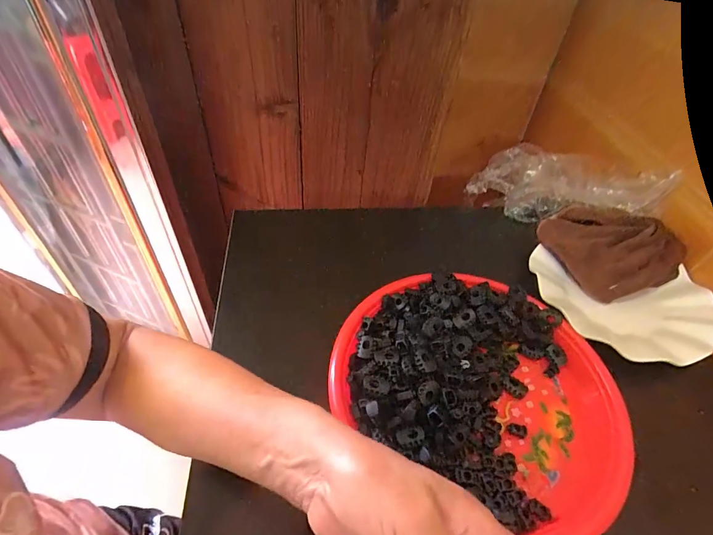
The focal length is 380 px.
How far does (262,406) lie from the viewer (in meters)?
0.258

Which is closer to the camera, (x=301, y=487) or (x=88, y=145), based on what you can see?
(x=301, y=487)

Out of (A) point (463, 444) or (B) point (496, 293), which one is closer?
(A) point (463, 444)

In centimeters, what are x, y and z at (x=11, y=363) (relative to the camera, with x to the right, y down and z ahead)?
(-20.8, 5.8, 23.1)

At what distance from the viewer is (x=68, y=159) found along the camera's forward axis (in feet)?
1.948

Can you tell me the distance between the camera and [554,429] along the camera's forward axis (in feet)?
1.069

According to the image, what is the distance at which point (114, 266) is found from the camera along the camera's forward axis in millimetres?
797

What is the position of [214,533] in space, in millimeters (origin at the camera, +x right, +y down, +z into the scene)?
(-159, 296, 427)

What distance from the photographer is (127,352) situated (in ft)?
0.985

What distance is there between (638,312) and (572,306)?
0.072m

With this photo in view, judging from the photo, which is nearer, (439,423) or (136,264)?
(439,423)

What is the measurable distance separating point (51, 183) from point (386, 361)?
69.8 cm

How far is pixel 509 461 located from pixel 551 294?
0.637 feet

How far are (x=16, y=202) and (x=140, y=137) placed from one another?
0.485m

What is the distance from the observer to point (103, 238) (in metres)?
0.735

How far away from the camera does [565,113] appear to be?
55.7 centimetres

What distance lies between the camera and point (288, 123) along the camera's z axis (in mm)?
333

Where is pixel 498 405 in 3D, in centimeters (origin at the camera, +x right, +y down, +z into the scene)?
(12.3, 12.0, 33.1)

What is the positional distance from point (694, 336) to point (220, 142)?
1.744 feet

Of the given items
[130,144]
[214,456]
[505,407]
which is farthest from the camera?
[130,144]

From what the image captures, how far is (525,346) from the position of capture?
1.220 feet

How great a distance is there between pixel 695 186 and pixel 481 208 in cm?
23.7

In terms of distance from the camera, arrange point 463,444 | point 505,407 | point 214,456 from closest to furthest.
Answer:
point 214,456
point 463,444
point 505,407
